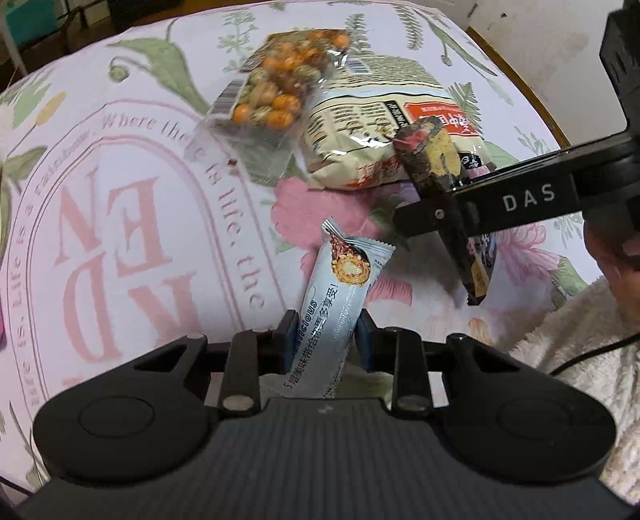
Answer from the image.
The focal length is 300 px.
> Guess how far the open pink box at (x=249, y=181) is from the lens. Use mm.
Not in this picture
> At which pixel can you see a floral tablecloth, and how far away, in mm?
(x=131, y=192), 191 millimeters
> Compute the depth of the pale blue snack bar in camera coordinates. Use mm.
142 millimeters
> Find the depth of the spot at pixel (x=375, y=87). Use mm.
218 millimeters
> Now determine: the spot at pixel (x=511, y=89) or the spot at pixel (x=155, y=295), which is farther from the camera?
The spot at pixel (x=511, y=89)
